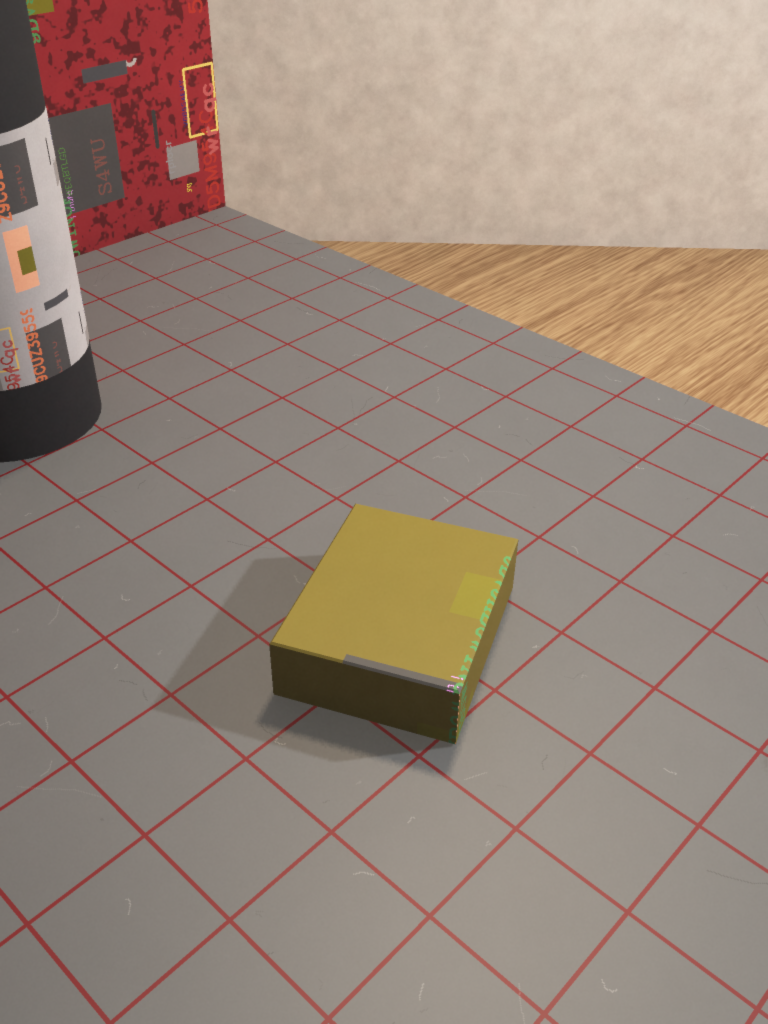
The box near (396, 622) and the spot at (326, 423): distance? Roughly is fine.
Close to 18 cm.
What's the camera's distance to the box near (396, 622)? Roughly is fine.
About 37 cm from the camera.
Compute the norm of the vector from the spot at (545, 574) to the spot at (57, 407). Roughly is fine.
About 25 cm, straight-line.
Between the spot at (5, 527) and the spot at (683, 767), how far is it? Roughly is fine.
Just about 31 cm.
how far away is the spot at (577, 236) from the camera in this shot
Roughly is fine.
The spot at (577, 236) sits about 280 cm away.
